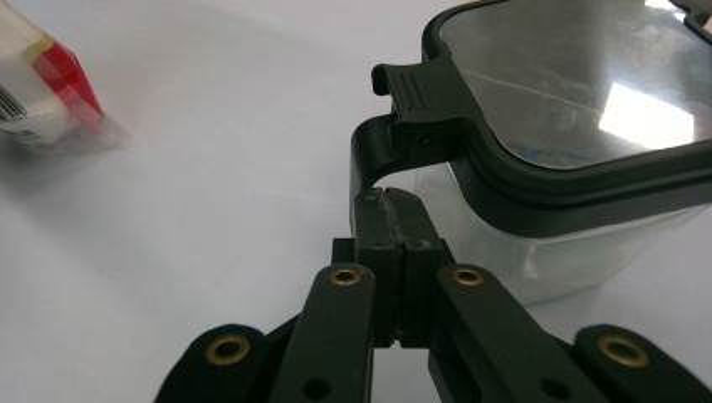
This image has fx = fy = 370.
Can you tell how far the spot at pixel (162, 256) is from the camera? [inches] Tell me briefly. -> Maybe 7.0 inches.
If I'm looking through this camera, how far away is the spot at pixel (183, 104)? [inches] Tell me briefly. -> Around 9.4 inches.
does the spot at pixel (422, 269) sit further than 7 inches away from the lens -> no
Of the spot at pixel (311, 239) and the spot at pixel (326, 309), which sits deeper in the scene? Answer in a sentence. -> The spot at pixel (311, 239) lies farther out.
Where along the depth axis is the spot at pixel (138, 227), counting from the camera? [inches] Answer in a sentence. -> I'd say 7.4 inches.
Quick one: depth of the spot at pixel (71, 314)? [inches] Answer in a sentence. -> It's about 6.5 inches away.
